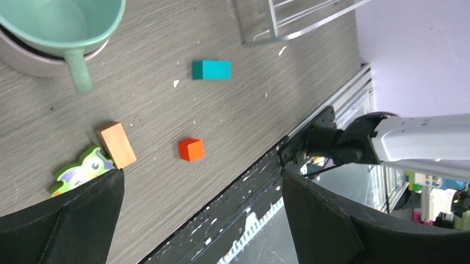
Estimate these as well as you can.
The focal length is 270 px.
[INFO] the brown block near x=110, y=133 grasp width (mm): 26
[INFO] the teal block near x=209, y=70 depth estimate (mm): 364
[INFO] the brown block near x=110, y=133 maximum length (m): 0.052
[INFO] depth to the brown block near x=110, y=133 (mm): 296
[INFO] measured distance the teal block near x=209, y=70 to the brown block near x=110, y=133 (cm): 15.6
